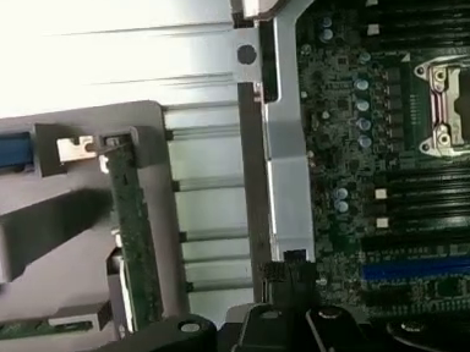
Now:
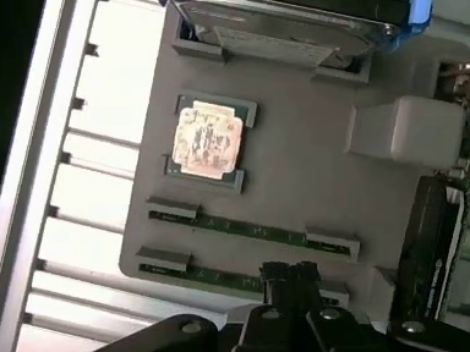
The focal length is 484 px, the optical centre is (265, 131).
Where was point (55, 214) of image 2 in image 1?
out of view
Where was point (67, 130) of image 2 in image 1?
out of view
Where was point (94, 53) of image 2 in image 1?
out of view
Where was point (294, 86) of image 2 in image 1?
[9, 188]
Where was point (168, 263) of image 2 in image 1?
out of view
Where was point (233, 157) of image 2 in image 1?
out of view
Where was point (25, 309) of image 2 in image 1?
out of view
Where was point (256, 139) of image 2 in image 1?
out of view
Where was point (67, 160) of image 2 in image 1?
out of view
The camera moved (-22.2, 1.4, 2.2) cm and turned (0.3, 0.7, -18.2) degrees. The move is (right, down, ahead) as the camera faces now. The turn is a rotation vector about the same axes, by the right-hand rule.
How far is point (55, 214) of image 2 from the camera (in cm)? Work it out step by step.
In image 1: out of view, so can't triangulate
Estimated depth ≈ 34.9 cm
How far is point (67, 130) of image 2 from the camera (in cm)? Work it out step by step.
In image 1: out of view, so can't triangulate
Estimated depth ≈ 34.6 cm
